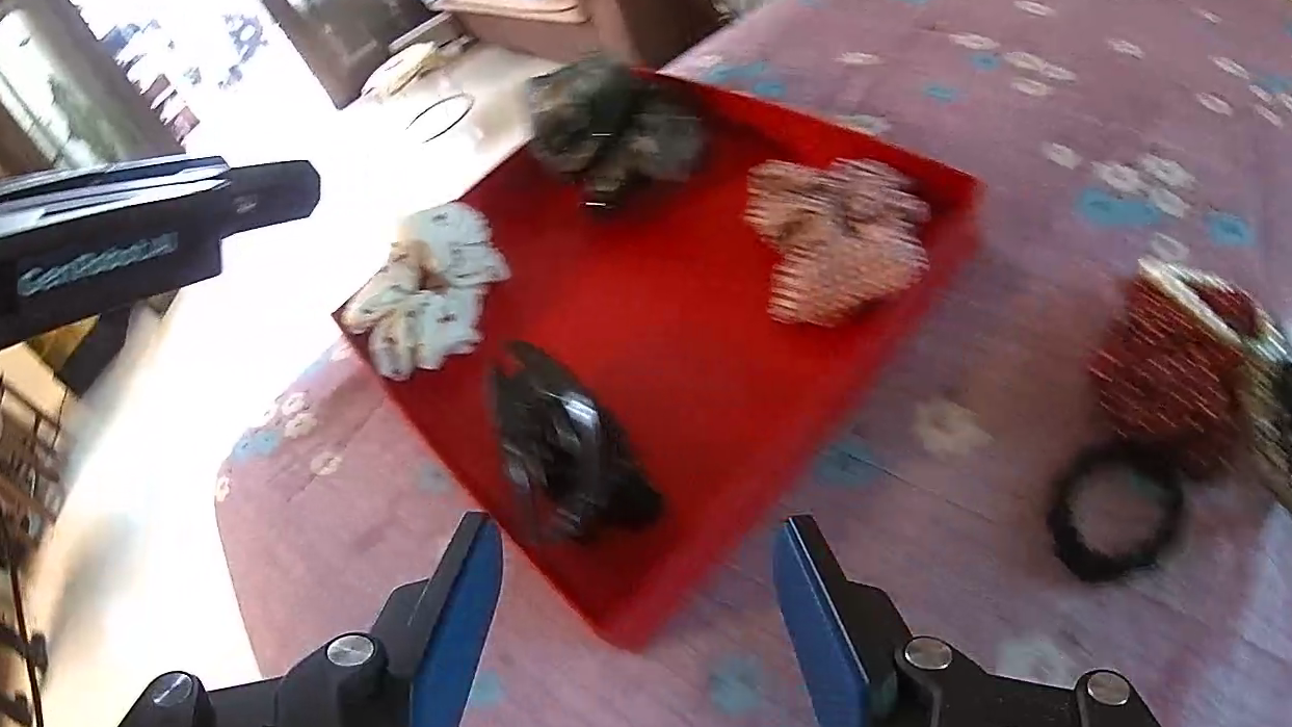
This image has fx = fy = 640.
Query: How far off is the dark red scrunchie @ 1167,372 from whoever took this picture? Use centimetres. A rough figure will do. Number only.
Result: 16
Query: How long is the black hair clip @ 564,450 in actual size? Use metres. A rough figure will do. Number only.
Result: 0.08
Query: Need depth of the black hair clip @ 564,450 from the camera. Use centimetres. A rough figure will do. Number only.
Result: 22
